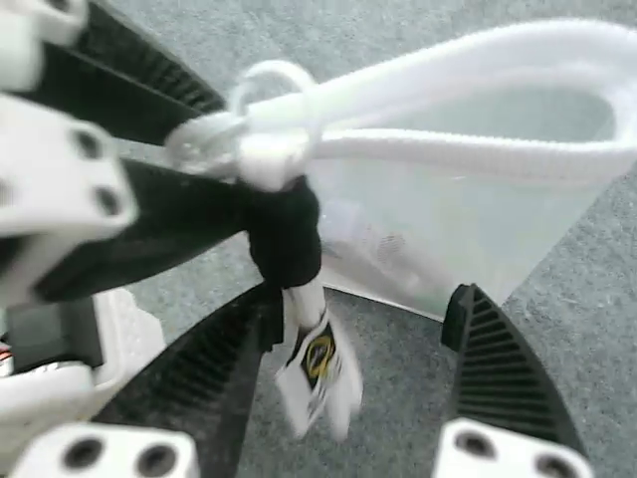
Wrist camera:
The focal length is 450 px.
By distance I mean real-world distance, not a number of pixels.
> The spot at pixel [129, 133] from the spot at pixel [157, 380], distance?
67 millimeters
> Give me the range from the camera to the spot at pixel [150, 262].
93 millimeters
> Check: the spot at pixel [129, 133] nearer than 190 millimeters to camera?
yes
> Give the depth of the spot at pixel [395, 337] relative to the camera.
289 millimeters
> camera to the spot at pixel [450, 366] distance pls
280 millimeters
